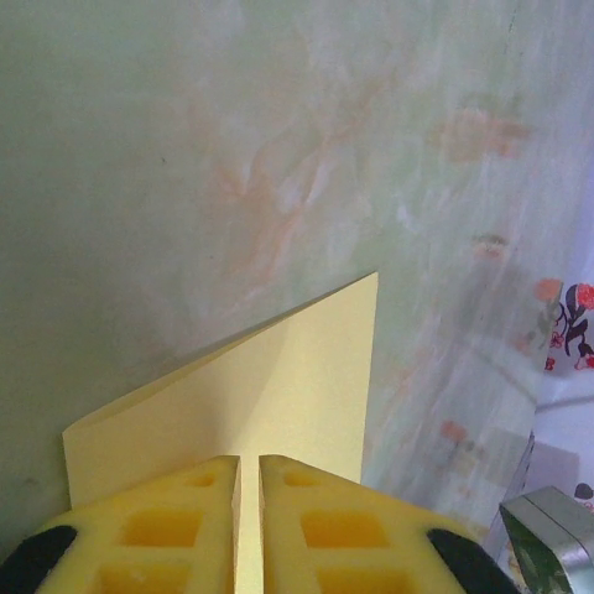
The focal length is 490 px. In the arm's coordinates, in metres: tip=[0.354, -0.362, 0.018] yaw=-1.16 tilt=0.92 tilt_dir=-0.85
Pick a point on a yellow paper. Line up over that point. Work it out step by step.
Yellow paper: pixel (282, 390)
Spot straight below the gripper: (227, 439)
Gap right in the image ~ 0.018 m
Gap up in the image ~ 0.004 m
Image right, in the arm's axes = (cos(yaw), sin(yaw)) = (cos(-1.16), sin(-1.16)) = (0.399, -0.917)
Image up, in the arm's axes = (-sin(yaw), cos(yaw)) = (0.917, 0.399)
Move = gap right * image right + gap up * image up = 0.018 * (0.399, -0.917) + 0.004 * (0.917, 0.399) = (0.011, -0.015) m
Goal = tip + move = (0.354, -0.362) + (0.011, -0.015) = (0.365, -0.377) m
Distance to move = sqrt(0.011**2 + (-0.015)**2) = 0.019 m
Lined up to begin with (within 0.02 m)? 0.019 < 0.02, so yes
